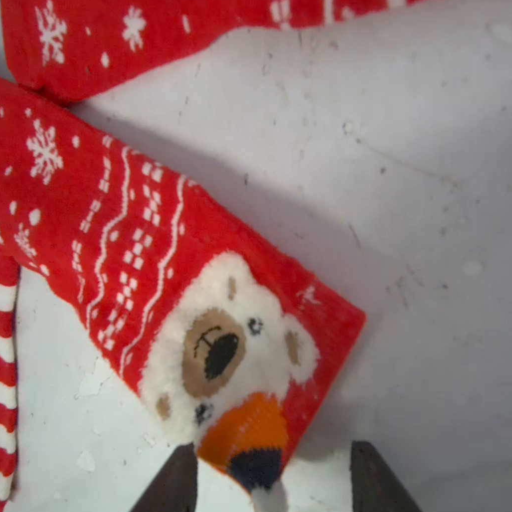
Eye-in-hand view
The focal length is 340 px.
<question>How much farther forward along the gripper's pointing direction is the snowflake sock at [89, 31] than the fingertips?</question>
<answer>8.7 cm from the fingertips.</answer>
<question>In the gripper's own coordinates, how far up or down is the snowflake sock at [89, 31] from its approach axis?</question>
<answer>Move 10.6 cm up.</answer>
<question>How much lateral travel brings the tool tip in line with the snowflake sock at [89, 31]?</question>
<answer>About 6.9 cm to the left, I think.</answer>
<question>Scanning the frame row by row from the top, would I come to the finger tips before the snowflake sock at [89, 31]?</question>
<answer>No.</answer>
